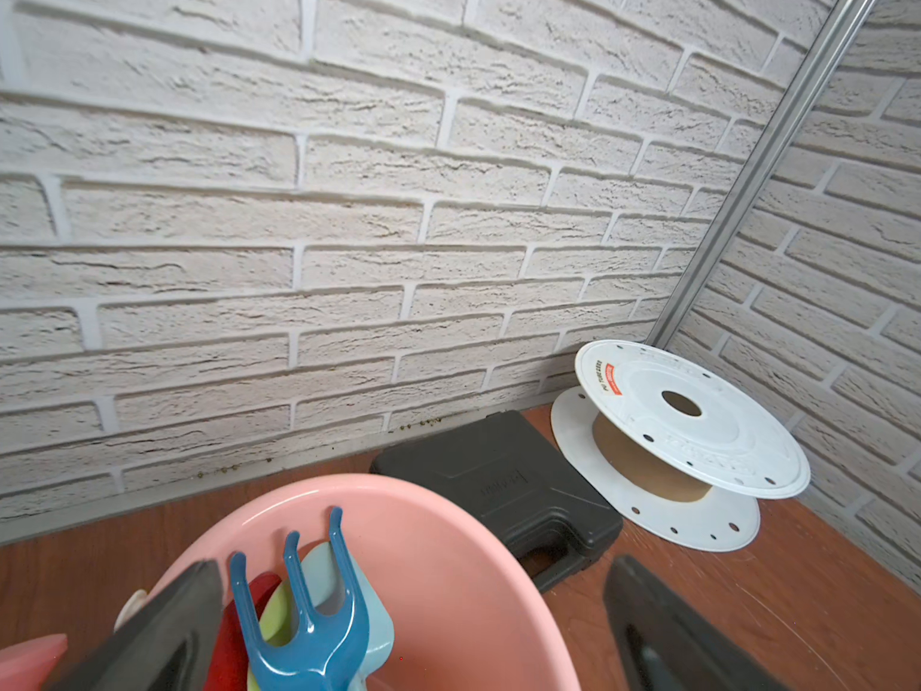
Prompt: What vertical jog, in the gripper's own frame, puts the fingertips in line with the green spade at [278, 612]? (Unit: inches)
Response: Down: 6.6 in

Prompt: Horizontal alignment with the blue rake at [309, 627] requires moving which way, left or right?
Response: Left

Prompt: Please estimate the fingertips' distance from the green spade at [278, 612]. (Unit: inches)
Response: ~8.2 in

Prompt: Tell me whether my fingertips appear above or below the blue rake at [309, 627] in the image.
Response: Above

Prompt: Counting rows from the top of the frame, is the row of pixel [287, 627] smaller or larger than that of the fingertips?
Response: Larger

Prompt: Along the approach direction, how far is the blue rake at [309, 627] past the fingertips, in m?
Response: ~0.083 m

